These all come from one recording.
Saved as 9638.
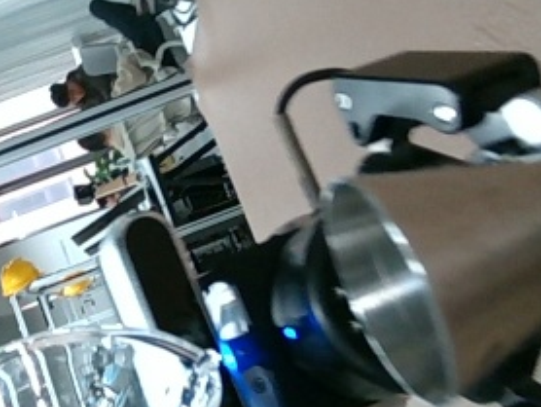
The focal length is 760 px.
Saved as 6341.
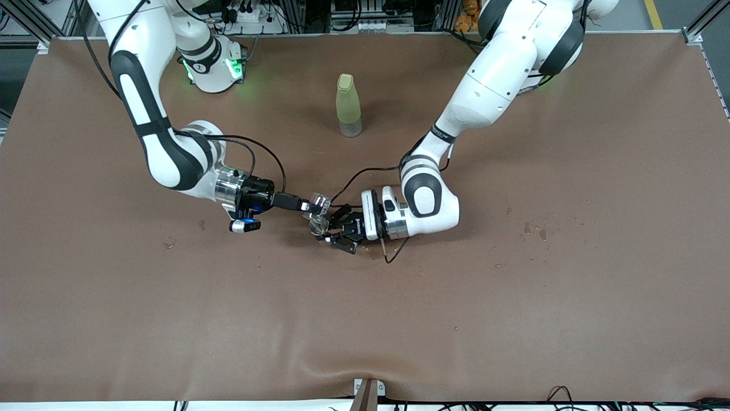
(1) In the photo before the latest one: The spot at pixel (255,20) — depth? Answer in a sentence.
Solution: That's 883 millimetres.
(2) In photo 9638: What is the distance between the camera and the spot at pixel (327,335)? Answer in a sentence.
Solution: It's 266 millimetres away.
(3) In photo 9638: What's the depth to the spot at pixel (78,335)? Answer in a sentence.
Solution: It's roughly 164 millimetres from the lens.
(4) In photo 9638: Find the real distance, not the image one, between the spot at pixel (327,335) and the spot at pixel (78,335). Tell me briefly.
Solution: Somewhere around 120 millimetres.
